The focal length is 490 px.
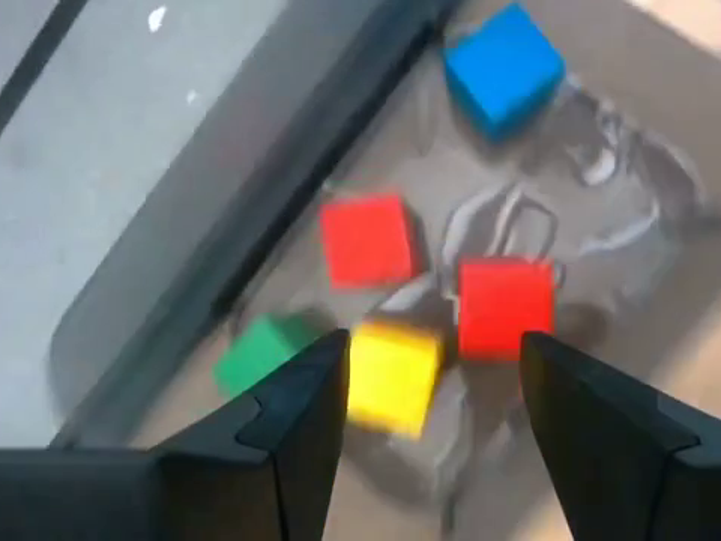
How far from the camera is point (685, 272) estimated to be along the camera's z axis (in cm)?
17.2

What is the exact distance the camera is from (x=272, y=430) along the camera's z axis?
0.065 metres

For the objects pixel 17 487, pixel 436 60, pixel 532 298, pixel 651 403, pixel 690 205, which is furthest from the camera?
pixel 436 60

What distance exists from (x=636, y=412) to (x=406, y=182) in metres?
0.147

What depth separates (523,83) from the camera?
15.7 cm

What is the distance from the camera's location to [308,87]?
0.187 metres

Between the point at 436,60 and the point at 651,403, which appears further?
the point at 436,60

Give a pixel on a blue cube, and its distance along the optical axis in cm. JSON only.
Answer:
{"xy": [503, 68], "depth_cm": 15.8}

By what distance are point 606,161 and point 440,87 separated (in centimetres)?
7.1

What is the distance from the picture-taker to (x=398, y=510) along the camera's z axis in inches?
7.73

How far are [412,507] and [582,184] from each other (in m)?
0.145

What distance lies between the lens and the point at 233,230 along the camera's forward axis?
7.68 inches

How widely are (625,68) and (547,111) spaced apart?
0.033 metres

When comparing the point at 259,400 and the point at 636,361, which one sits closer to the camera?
the point at 259,400

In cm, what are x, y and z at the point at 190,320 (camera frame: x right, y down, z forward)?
(-6.8, 2.0, 19.8)

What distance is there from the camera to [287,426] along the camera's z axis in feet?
0.216

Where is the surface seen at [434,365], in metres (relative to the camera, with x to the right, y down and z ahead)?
(0.025, 0.032, 0.160)

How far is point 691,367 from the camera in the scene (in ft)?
0.560
